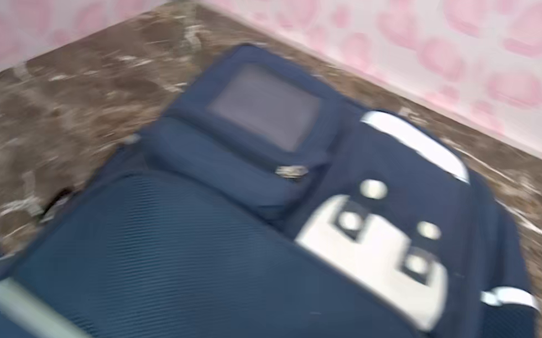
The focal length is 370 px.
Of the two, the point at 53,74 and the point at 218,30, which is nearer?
the point at 53,74

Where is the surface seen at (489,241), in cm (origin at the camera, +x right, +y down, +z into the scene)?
(19.8, 6.1, 30.6)

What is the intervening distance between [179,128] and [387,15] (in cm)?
38.6

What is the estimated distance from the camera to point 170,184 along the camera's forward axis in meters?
0.261

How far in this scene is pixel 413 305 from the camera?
243mm

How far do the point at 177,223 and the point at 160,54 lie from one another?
429 millimetres

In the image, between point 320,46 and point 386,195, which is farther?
point 320,46

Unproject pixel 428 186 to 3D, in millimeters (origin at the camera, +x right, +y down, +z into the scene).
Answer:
(144, 15, 318)

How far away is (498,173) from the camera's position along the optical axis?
1.408ft

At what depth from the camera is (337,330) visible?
0.726ft

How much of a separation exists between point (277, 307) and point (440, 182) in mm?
195

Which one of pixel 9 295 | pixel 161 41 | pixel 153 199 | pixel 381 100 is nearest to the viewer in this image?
pixel 9 295

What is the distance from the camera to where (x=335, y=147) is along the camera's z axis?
1.075 ft

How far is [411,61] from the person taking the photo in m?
0.549

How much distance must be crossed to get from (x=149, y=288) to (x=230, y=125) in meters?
0.140

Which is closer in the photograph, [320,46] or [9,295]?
[9,295]

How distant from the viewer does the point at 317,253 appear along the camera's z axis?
0.835 ft

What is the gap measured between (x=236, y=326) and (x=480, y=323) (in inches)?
7.47

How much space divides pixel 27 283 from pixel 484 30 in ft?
1.715

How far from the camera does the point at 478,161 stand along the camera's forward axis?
44.4 centimetres

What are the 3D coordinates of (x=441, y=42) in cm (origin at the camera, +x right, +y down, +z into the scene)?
(24.2, -16.6, 50.6)

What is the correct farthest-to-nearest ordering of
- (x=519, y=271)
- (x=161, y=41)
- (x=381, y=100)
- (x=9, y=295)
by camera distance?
(x=161, y=41) > (x=381, y=100) > (x=519, y=271) > (x=9, y=295)

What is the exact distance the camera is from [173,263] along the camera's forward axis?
233 millimetres
